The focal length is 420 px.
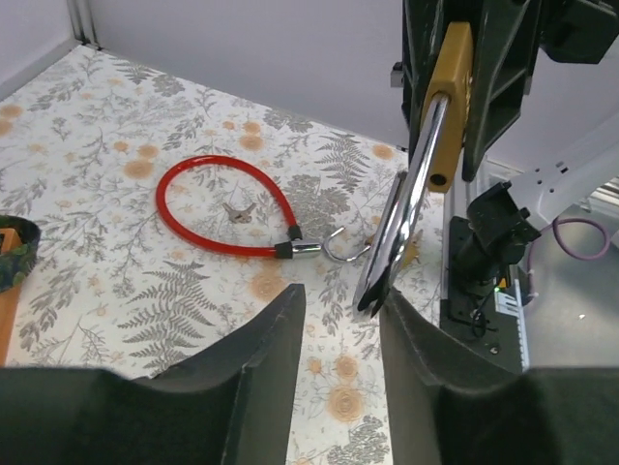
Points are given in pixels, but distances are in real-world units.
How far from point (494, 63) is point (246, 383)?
16.8 centimetres

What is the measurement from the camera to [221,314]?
0.50m

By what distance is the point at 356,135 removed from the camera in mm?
786

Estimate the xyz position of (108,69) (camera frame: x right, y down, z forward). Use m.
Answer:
(-0.349, -0.285, 0.759)

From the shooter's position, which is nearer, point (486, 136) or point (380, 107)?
point (486, 136)

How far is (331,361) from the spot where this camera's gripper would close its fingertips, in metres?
0.37

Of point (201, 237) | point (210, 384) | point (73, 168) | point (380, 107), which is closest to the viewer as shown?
point (210, 384)

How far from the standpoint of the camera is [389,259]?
12.6cm

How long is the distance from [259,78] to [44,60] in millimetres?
360

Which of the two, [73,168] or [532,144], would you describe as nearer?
[73,168]

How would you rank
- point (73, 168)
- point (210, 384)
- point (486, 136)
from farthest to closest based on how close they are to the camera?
point (73, 168) > point (486, 136) > point (210, 384)

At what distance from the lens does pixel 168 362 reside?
45.8cm

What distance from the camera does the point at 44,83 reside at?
2.313 feet

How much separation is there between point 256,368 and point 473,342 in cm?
53.0

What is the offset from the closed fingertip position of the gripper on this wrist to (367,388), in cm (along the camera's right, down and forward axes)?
(5.6, 16.1, 32.8)

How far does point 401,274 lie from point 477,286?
0.368ft

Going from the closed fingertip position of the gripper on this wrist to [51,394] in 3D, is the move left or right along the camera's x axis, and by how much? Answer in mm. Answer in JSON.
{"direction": "left", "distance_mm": 32}

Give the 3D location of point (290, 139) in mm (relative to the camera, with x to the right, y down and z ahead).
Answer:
(-31, -163, 736)

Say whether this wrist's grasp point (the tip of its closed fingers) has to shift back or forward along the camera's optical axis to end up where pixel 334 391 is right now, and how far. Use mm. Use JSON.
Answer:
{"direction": "forward", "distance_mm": 320}

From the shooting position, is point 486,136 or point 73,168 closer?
point 486,136

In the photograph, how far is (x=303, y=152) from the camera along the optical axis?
2.364ft

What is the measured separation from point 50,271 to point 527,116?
0.79m

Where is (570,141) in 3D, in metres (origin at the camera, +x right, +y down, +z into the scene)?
(0.502, -0.175, 0.756)

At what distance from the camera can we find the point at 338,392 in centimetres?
46.9

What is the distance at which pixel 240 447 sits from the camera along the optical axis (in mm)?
61

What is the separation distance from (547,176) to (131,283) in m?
0.51

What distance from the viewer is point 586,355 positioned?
558mm
